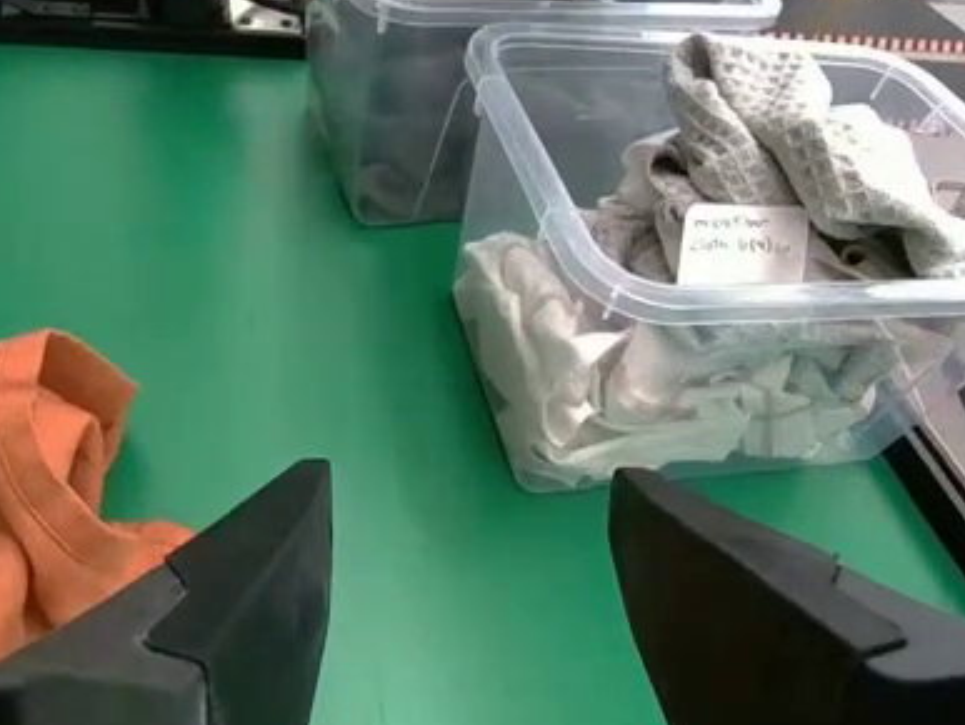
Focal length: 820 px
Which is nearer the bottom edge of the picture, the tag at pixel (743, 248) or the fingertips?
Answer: the fingertips
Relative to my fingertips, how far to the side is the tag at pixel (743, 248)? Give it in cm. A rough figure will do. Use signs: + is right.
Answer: 10
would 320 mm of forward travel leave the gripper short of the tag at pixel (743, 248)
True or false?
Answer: false
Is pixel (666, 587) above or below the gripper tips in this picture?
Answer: below
